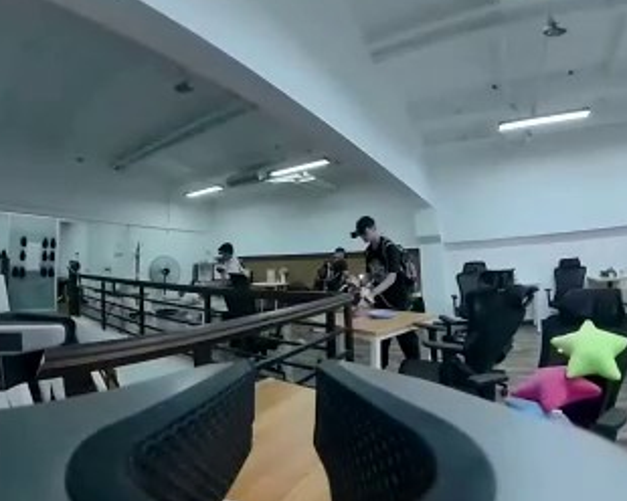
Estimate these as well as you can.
How long would a straight line from point (551, 267) to point (45, 87) be (m)? Just the number.
8.19

Between point (439, 35) and point (551, 267), which is nearer the lens?
point (439, 35)

Estimate how far from the lens point (330, 73) is. Answer in m. Just the number.
2.05

Which is the far one, point (45, 87) or point (298, 166)?
point (298, 166)

Point (98, 243) — depth (m)? Just the number.
5.49

What depth would a depth sensor at the camera report for point (233, 324) (m)? Just the number.
1.24

Length of the straight line joining point (439, 35) and point (298, 166) (m)? Just the number.
3.17

